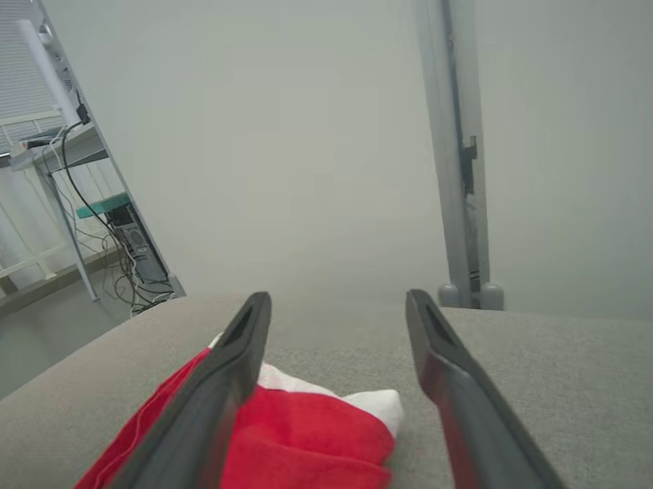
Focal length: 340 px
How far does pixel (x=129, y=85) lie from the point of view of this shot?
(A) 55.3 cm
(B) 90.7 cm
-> B
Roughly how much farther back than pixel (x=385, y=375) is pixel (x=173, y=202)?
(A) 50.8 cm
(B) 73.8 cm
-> B
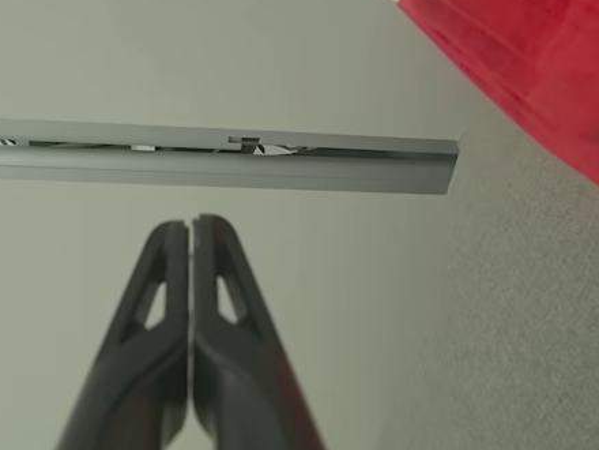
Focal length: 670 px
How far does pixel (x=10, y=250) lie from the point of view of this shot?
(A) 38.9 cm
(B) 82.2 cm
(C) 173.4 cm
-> B
